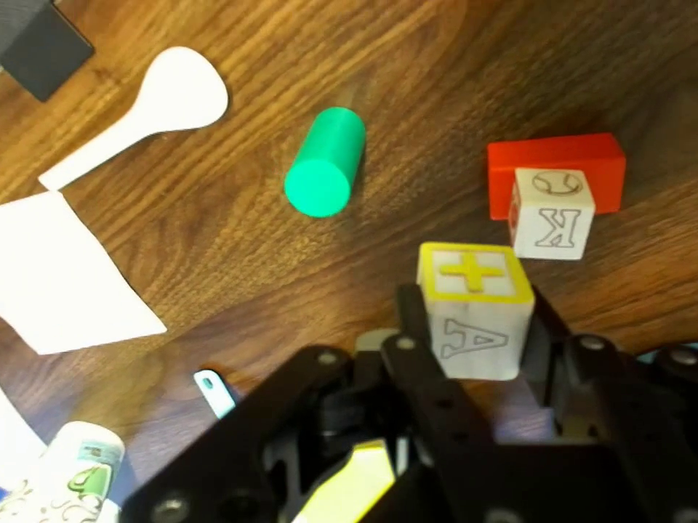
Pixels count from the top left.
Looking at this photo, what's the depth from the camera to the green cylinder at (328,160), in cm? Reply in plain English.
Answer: From where the picture was taken, the green cylinder at (328,160) is about 22.4 cm away.
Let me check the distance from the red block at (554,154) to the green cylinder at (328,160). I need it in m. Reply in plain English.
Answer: A straight line from the red block at (554,154) to the green cylinder at (328,160) would be 0.106 m long.
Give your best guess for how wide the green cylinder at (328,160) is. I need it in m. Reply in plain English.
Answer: The width of the green cylinder at (328,160) is 0.028 m.
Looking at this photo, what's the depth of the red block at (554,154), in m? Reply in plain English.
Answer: The estimated depth of the red block at (554,154) from the camera is 0.248 m.
